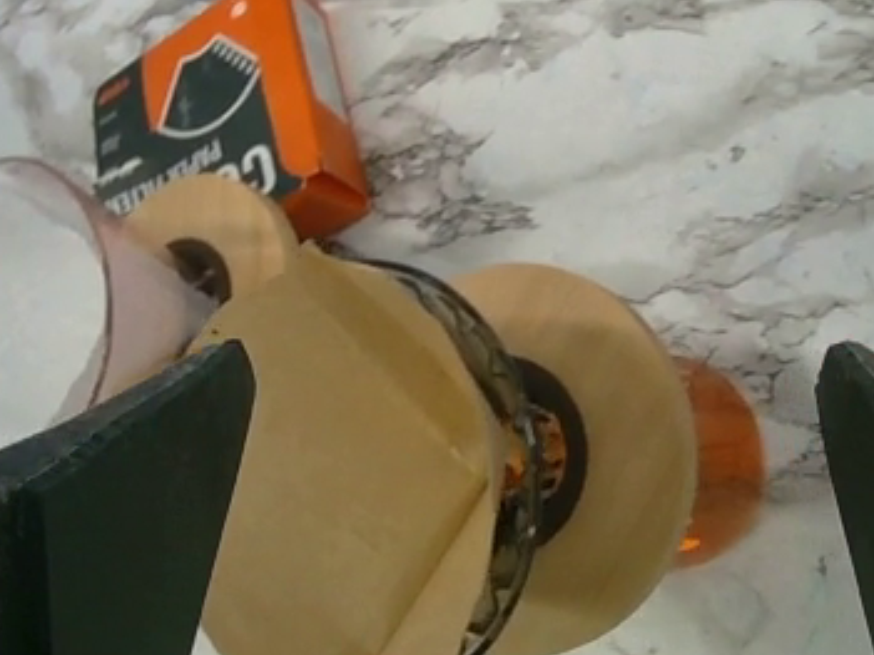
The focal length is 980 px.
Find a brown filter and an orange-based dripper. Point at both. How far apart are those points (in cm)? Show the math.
Brown filter: pixel (349, 509), depth ≈ 21.0 cm
Orange-based dripper: pixel (718, 459), depth ≈ 40.3 cm
Gap across the image ≈ 11.4 cm
Depth gap = 40.3 − 21.0 = 19.3 cm
Distance = √(gap across the image² + depth gap²) = √(11.4² + 19.3²) = 22.4 cm
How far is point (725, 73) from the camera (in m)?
0.447
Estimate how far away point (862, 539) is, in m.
0.128
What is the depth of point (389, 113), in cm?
53.2
